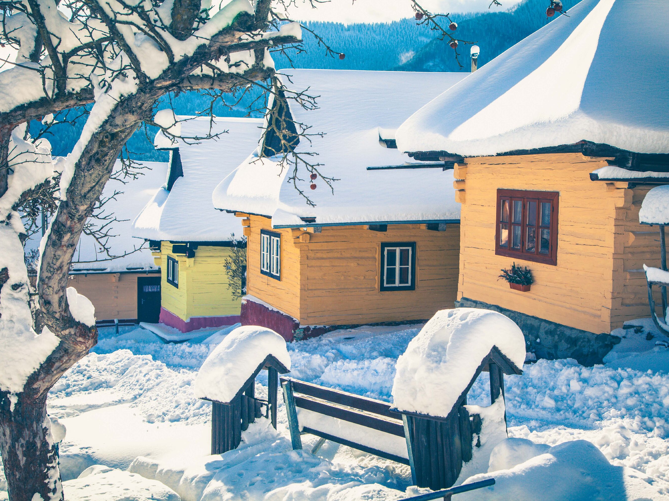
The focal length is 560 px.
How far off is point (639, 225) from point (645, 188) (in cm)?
45

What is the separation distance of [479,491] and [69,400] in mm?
8115

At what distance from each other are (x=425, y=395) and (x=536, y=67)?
6.10m

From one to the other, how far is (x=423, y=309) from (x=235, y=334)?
6.81 m

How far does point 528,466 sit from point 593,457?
1.66 feet

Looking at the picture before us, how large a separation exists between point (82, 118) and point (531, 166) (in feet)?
174

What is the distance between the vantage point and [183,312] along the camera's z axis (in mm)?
16569

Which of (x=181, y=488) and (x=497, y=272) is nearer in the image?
(x=181, y=488)

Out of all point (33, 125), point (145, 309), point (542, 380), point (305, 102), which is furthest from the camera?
point (33, 125)

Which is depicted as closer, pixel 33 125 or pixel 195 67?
pixel 195 67

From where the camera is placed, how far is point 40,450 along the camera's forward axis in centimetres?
474

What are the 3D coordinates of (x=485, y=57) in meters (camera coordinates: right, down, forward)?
(17.41, -22.27, 64.14)

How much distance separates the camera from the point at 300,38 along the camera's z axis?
445cm

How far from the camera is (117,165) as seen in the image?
27.3 meters

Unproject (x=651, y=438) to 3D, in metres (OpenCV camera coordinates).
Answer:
(2.71, 1.61, 4.74)

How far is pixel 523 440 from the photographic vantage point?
3.98 m

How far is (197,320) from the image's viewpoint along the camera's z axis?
53.8 feet

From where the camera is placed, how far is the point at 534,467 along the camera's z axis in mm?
3530

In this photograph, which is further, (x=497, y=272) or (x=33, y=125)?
(x=33, y=125)

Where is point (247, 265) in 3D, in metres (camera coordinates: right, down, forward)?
(-2.16, 0.37, 13.93)

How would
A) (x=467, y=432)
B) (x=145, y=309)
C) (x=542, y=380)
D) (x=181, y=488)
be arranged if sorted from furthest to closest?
1. (x=145, y=309)
2. (x=542, y=380)
3. (x=181, y=488)
4. (x=467, y=432)

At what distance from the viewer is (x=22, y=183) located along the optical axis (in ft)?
16.1

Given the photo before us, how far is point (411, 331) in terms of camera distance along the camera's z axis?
1029 cm
